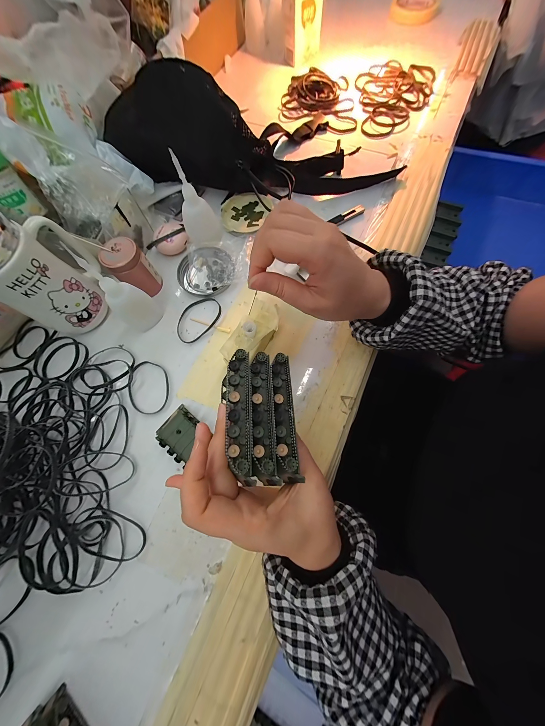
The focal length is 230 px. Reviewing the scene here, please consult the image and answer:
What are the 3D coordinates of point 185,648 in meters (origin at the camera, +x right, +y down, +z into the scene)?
(-0.079, 0.261, 0.210)

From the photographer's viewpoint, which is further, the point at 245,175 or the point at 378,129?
the point at 378,129

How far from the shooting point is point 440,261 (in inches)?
19.71

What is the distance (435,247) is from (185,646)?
2.424 feet

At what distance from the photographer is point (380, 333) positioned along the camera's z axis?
235 mm

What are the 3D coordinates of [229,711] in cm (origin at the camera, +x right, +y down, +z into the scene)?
(-3.6, 29.5, 19.5)

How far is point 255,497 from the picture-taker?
166mm

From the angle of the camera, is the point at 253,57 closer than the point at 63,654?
No

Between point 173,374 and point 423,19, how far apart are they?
0.926 m

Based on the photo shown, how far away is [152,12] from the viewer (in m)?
0.347

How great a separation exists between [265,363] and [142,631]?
0.278 metres

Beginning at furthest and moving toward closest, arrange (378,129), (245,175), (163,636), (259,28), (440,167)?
(259,28) → (378,129) → (440,167) → (245,175) → (163,636)

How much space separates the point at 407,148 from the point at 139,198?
43.9cm

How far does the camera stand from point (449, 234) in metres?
0.516

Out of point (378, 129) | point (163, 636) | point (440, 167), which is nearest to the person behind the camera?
point (163, 636)

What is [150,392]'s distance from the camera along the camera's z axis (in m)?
0.283

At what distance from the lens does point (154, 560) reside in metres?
0.230

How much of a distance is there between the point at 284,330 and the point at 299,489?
18.5 cm

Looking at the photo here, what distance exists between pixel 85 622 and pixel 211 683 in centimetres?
13.1

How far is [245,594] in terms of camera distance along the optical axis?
211 millimetres

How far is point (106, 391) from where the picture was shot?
10.82 inches

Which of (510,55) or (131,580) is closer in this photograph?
(131,580)

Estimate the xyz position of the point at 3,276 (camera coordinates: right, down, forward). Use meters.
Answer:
(-0.244, -0.078, 0.208)
